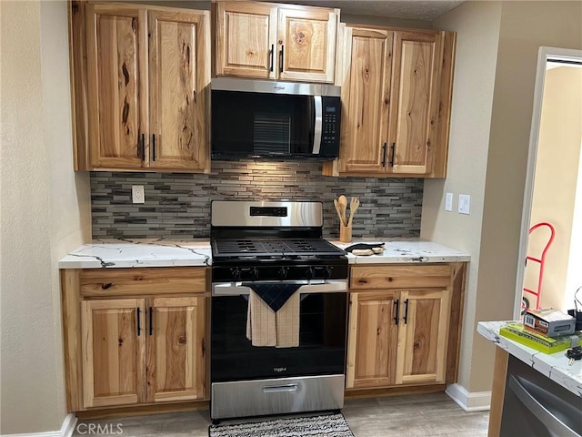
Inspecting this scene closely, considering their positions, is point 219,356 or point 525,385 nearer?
point 525,385

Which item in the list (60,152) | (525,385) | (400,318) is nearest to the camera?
(525,385)

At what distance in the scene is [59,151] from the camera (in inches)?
84.9

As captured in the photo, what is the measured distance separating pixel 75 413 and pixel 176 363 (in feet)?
2.08

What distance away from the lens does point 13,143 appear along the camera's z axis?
1976 millimetres

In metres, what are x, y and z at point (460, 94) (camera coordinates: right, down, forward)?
(1.09, -0.80, 2.68)

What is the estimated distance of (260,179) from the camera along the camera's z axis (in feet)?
9.54

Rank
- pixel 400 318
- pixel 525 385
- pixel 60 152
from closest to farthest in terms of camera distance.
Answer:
pixel 525 385 → pixel 60 152 → pixel 400 318

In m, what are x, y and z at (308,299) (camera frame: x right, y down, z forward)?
(0.10, 0.46, 2.39)

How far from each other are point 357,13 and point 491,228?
1.67 metres

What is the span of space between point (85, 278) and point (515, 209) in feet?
8.08

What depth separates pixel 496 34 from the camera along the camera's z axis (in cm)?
235

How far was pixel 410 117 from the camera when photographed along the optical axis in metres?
2.76

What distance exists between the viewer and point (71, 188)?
2.37m

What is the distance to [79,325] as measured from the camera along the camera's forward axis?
7.34 feet

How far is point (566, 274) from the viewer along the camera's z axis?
3.59 metres

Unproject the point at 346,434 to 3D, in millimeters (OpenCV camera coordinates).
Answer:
(305, 1196, 2305)

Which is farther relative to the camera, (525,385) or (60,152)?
(60,152)

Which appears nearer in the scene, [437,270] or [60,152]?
[60,152]

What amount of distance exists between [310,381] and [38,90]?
2.09 metres

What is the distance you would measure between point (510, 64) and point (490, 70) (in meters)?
0.11

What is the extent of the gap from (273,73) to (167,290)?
1.41 metres

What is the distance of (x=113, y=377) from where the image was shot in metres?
2.31
